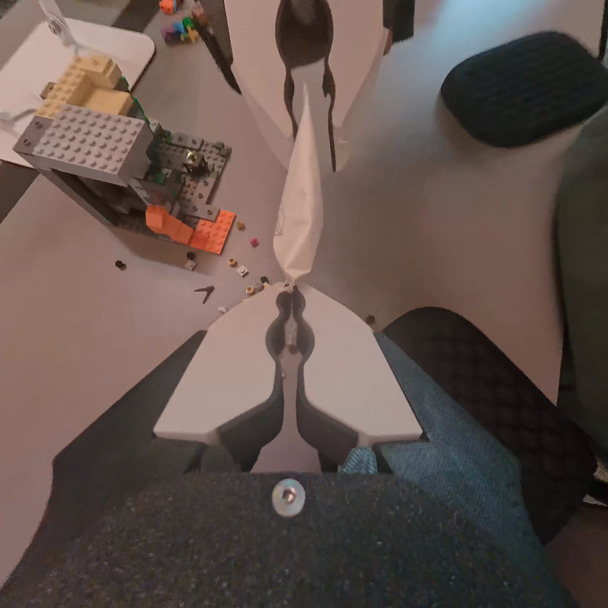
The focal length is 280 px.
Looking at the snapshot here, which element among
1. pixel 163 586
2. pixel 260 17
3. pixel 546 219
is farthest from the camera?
pixel 546 219

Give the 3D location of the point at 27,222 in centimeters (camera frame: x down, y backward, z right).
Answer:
(-8.5, -27.8, -28.8)

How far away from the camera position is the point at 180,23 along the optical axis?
34.8 cm

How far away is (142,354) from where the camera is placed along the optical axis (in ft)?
0.80

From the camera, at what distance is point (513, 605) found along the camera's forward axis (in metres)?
0.04

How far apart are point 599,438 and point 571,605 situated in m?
0.29

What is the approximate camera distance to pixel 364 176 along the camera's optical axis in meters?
0.31

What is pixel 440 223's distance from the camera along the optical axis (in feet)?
0.96

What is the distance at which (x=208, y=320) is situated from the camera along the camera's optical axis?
256mm

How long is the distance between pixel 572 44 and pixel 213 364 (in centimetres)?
54.0

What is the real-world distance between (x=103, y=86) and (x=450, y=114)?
14.00 inches

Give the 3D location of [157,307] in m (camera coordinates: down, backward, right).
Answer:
(0.003, -0.257, -0.140)

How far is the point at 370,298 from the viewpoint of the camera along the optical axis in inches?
10.53

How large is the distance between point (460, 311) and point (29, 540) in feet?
1.31

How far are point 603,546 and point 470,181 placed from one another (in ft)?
1.17

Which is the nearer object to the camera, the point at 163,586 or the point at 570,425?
the point at 163,586

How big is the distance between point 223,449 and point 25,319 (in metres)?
0.31

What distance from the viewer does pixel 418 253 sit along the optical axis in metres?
0.28

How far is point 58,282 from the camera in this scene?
0.855 ft

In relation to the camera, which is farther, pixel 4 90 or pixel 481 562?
pixel 4 90

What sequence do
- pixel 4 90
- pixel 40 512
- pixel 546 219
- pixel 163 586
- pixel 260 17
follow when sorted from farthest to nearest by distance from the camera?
pixel 4 90, pixel 546 219, pixel 40 512, pixel 260 17, pixel 163 586

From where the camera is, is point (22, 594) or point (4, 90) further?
point (4, 90)

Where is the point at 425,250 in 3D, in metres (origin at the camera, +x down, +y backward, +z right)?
(-0.054, -0.284, 0.121)
